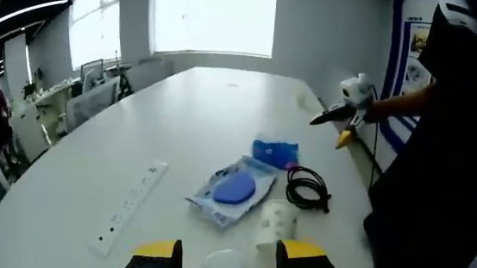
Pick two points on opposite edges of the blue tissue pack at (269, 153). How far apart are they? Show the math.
True size ≈ 13.0 cm
Edge pixels: (252, 152), (297, 157)
Size in pixels = √((297 − 252)² + (157 − 152)²) = 45 px
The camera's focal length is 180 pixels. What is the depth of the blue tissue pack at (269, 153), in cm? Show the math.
Depth = focal length × true size ÷ size in pixels = 180 × 13.0 ÷ 45 = 52.0 cm
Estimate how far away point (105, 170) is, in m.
0.453
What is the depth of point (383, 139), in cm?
158.7
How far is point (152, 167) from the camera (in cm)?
47.4
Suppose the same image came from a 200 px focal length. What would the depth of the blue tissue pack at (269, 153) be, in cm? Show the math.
Depth = focal length × true size ÷ size in pixels = 200 × 13.0 ÷ 45 = 57.8 cm
